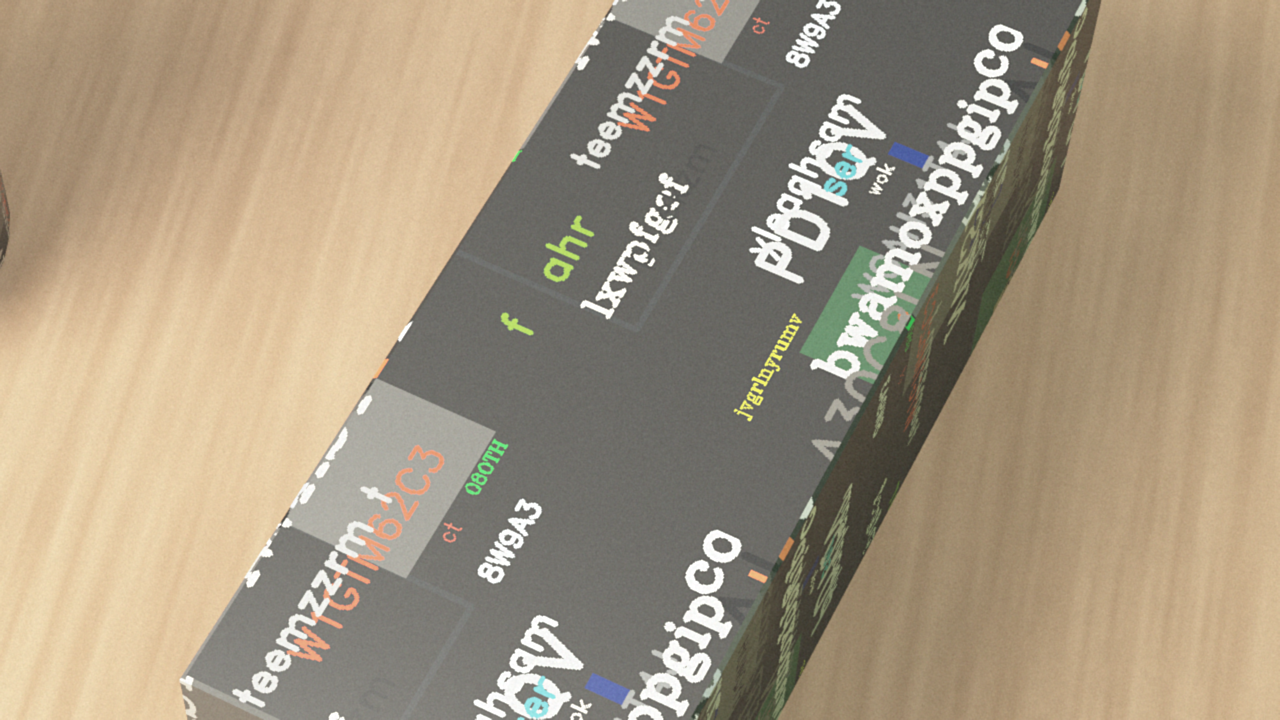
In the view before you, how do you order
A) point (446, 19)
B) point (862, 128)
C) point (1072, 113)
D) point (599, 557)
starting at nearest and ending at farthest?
point (599, 557) < point (862, 128) < point (1072, 113) < point (446, 19)

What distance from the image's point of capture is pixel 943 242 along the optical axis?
0.571 metres

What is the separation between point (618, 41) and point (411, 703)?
0.131 metres

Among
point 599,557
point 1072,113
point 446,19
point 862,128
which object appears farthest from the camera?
point 446,19

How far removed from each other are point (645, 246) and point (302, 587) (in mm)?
84

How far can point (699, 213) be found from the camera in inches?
22.54

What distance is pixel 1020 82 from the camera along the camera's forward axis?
58.9cm

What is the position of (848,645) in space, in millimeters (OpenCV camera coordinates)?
(37, 51, 611)

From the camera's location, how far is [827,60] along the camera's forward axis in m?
0.590

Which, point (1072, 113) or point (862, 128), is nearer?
point (862, 128)

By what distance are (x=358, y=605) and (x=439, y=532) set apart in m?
0.018

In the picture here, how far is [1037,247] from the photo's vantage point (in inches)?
25.89

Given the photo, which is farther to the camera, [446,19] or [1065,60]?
[446,19]

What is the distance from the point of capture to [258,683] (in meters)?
0.524

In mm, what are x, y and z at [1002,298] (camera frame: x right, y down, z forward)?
(69, -12, 651)

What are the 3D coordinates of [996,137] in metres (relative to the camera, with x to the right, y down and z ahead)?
(0.061, -0.038, 0.582)

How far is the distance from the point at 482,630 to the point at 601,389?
0.048 meters

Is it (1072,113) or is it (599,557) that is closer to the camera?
(599,557)

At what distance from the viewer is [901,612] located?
615mm

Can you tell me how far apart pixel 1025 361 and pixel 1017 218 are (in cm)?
3.1

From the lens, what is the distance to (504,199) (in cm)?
57.3

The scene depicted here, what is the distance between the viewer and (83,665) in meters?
0.605

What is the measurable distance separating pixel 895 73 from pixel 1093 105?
9.8cm
